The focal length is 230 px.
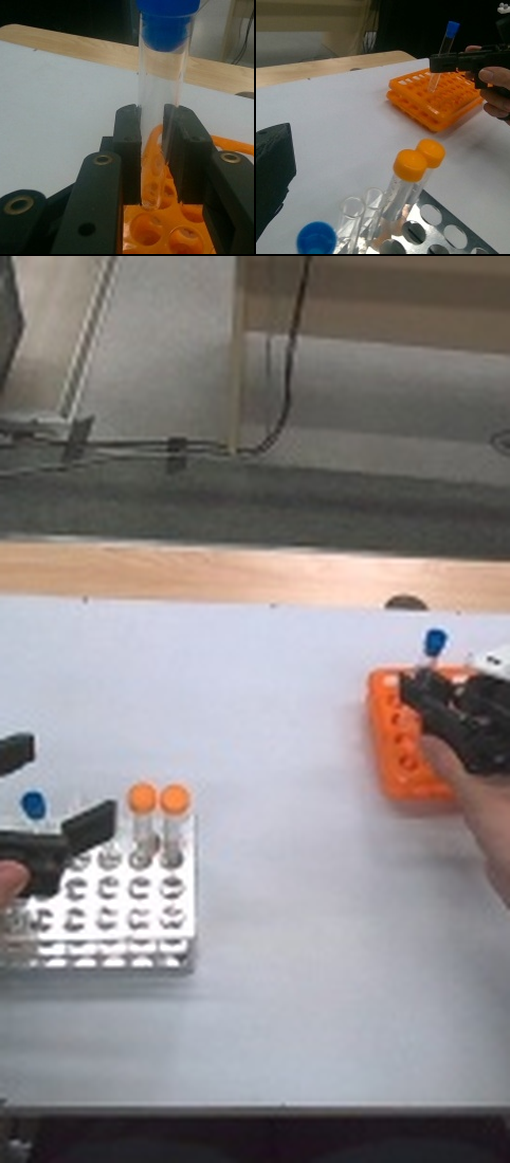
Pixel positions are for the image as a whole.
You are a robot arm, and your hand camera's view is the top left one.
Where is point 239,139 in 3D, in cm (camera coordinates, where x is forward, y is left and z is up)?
(22.7, -11.4, -1.2)

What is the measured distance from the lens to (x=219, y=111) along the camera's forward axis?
0.841 ft

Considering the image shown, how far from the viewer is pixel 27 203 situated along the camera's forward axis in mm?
61

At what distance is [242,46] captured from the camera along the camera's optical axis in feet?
4.387

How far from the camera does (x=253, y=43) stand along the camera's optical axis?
5.174ft

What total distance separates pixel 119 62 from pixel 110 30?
3.793 ft

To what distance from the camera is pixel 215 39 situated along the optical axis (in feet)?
5.839

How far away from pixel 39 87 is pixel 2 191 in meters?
0.157

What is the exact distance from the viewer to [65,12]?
1.228 m

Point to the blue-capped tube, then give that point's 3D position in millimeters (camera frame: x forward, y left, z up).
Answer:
(161,80), at (72, -11, 15)

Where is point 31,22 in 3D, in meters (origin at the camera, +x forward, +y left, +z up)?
(1.141, 0.469, 0.512)

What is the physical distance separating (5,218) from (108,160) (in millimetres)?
33

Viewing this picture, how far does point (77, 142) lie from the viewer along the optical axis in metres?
0.244

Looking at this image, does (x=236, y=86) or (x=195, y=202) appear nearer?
(x=195, y=202)

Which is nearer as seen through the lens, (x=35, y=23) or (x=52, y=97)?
(x=52, y=97)

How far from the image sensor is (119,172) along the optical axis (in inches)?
2.74

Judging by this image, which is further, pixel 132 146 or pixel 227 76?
pixel 227 76

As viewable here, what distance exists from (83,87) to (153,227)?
0.740ft
